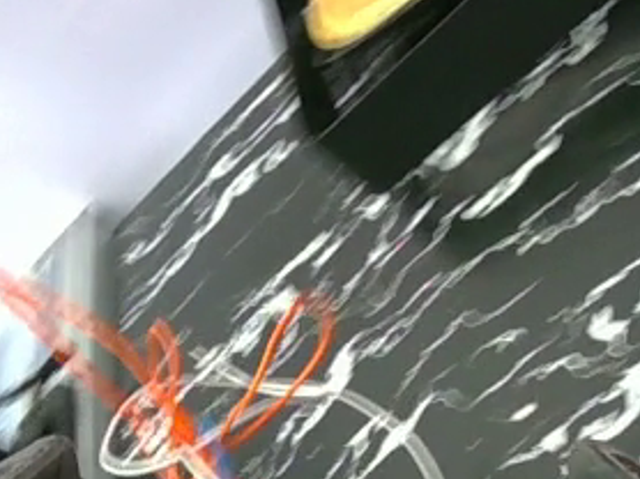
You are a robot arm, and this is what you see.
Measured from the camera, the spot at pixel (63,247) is 32.5 in away.
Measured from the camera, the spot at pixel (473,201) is 18.0 in away.
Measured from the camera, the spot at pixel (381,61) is 22.5 in away.
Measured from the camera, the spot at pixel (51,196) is 32.4 in away.
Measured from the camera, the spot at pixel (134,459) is 22.1 in away.
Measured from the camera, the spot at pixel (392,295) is 18.3 in away.
